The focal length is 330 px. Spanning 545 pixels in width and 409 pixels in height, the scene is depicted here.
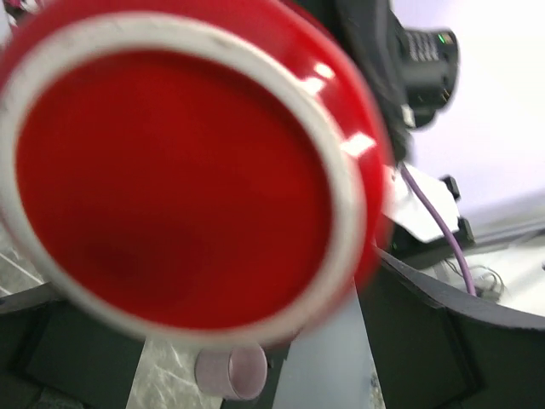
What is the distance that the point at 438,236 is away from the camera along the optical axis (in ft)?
1.293

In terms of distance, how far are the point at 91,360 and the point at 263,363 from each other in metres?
0.510

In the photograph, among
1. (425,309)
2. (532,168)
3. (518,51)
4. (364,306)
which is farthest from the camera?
(532,168)

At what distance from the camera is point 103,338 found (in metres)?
0.096

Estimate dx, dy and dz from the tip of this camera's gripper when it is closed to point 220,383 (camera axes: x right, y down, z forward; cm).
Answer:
(-7.1, 25.1, 35.3)

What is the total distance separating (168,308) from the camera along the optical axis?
69 millimetres

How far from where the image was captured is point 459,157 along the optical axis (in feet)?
2.484

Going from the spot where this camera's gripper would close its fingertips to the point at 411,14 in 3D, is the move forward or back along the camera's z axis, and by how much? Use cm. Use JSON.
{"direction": "forward", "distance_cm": 44.6}

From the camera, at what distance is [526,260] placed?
0.932 meters

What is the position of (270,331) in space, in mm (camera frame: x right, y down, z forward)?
(0, 26, 69)

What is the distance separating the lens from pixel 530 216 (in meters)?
0.807

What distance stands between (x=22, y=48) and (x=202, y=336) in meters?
0.060

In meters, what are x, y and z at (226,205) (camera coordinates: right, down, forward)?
(-0.008, 0.000, 0.059)

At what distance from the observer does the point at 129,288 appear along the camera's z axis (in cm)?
6.8

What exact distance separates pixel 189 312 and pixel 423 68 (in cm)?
21.3

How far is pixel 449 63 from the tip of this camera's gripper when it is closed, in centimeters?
17.5

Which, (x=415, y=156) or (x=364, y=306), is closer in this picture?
(x=364, y=306)

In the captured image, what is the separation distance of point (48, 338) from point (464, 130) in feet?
2.683

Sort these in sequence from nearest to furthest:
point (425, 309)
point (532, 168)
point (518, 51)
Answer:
point (425, 309), point (518, 51), point (532, 168)

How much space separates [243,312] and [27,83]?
0.179 feet

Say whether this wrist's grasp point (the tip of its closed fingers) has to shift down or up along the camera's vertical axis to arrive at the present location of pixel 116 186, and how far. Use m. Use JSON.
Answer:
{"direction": "up", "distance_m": 0.021}

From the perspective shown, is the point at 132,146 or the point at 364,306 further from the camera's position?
the point at 364,306

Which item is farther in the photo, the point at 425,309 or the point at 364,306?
the point at 364,306

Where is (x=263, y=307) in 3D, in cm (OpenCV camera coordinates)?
(-0.2, 2.0, 6.7)

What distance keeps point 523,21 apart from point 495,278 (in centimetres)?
66.3

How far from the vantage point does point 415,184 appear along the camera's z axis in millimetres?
343

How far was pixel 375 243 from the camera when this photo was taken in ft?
0.211
